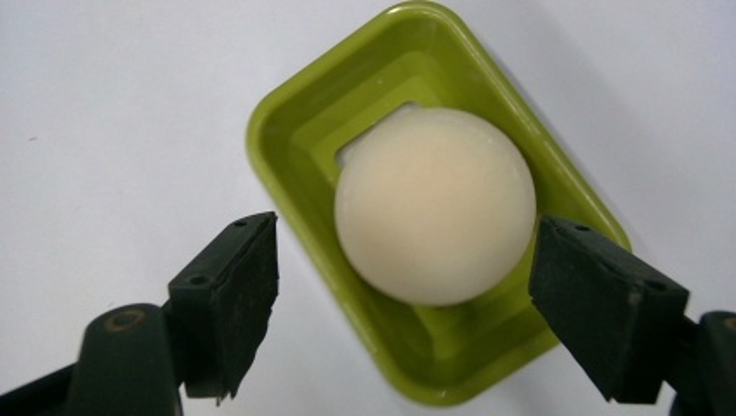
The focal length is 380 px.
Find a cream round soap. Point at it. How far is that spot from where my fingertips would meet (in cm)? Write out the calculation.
Where the fingertips would meet: pixel (397, 229), depth ≈ 11.2 cm
Cream round soap: pixel (436, 207), depth ≈ 11.9 cm
Forward = object depth − fingertip depth = 11.9 − 11.2 = 0.7 cm
Right of the fingertips ≈ 1.3 cm
Down from the fingertips ≈ -0.7 cm
Straight-line distance = √(forward² + right² + down²) = √(0.7² + 1.3² + (-0.7)²) = 1.6 cm
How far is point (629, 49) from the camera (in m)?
0.15
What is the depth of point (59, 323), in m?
0.19
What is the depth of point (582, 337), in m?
0.08
